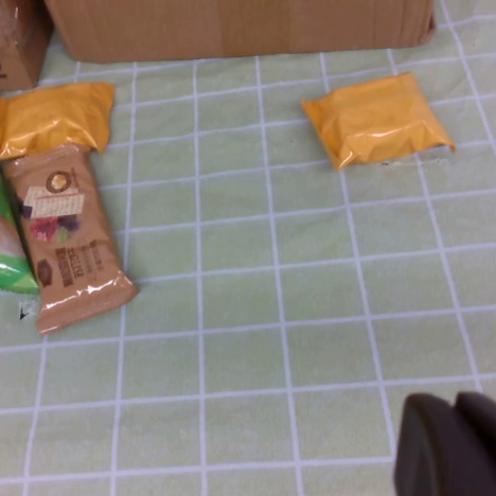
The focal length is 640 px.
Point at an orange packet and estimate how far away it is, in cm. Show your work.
Position in the image: (377, 121)
Endpoints: (368, 83), (386, 159)
Size in the image = √((386 − 368)² + (159 − 83)²) = 78 px
Real size ≈ 5.4 cm
Distance = focal length × real size ÷ size in the image = 640 × 5.4 ÷ 78 = 44.3 cm
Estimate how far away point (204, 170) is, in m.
0.45
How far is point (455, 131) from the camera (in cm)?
43.0
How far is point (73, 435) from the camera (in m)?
0.36
